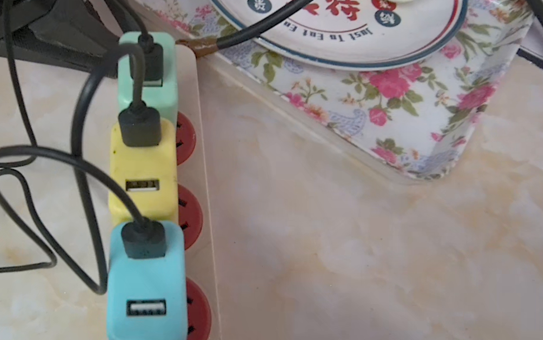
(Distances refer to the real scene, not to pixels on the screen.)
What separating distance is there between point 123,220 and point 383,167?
0.178 metres

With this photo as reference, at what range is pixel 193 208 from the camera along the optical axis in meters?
0.192

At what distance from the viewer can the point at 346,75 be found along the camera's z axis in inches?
11.99

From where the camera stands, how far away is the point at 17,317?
16.9cm

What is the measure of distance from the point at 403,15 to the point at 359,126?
0.341 ft

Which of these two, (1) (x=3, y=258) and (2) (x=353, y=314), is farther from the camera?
(2) (x=353, y=314)

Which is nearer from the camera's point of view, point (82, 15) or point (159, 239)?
point (159, 239)

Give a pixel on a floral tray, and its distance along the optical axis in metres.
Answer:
(410,115), 0.299 metres

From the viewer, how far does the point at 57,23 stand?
160mm

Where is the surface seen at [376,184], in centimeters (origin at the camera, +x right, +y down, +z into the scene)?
(6.0, 0.9, 26.8)

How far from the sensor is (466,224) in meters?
0.268

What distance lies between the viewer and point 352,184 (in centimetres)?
26.3

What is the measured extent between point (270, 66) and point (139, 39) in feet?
0.474

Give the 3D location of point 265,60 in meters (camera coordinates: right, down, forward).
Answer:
(-0.008, -0.071, 0.294)

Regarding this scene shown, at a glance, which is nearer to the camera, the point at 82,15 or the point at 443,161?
the point at 82,15

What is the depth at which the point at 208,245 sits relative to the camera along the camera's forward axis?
0.610 feet

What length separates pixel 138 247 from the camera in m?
0.117

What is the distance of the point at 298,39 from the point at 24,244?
0.223 metres
